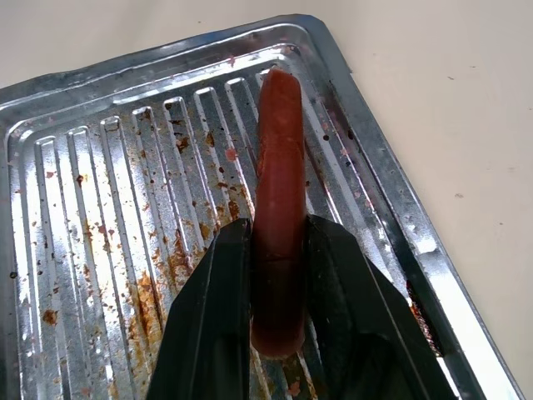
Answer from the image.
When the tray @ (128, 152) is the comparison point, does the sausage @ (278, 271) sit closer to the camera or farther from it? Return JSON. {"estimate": "closer"}
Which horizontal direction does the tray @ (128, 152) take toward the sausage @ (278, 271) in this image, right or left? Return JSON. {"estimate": "right"}
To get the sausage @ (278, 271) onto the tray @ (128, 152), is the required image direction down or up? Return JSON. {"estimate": "up"}
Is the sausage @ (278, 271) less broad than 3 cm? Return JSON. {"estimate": true}
